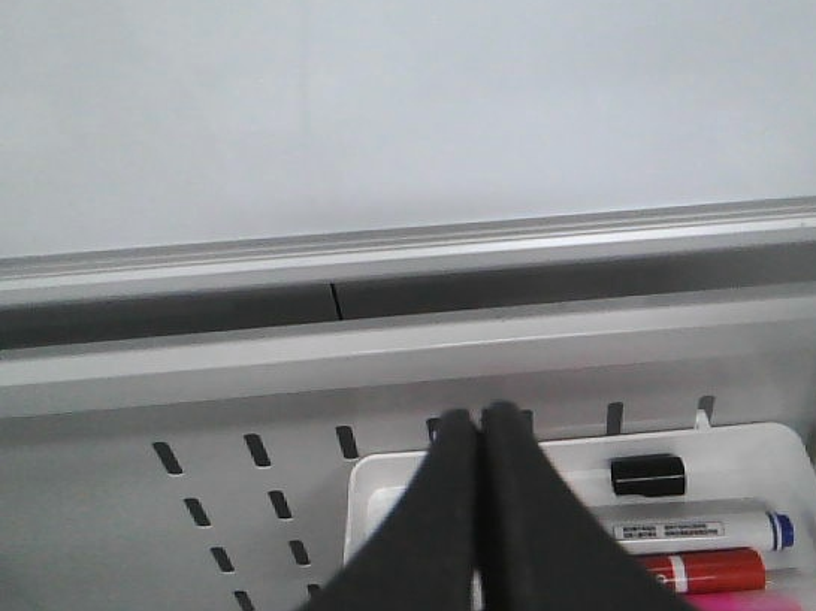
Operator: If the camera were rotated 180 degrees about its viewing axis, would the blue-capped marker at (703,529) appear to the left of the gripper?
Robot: yes
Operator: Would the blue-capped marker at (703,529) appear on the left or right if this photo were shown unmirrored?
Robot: right
